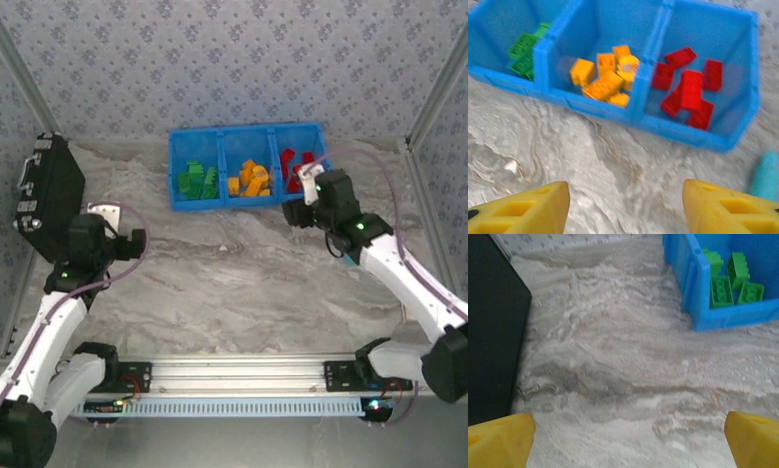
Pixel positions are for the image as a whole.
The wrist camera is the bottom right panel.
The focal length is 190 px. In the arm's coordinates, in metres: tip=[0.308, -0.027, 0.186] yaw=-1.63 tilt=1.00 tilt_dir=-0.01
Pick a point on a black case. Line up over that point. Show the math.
Black case: at (493, 341)
Where the gripper would land: (640, 451)
Offset right in the image ≈ -0.188 m
Offset up in the image ≈ 0.124 m
Image right, in the arm's axes = (cos(yaw), sin(yaw)) = (cos(-1.63), sin(-1.63)) = (-0.059, -0.998)
Image up, in the arm's axes = (-sin(yaw), cos(yaw)) = (0.998, -0.059)
Move = offset right × image right + offset up × image up = -0.188 × (-0.059, -0.998) + 0.124 × (0.998, -0.059) = (0.135, 0.180) m
Goal = tip + move = (0.308, -0.027) + (0.135, 0.180) = (0.443, 0.153) m
Length of the move = √(0.135² + 0.180²) = 0.225 m
Lined up before the move (within 0.02 m)? 0.225 ≥ 0.02, so no
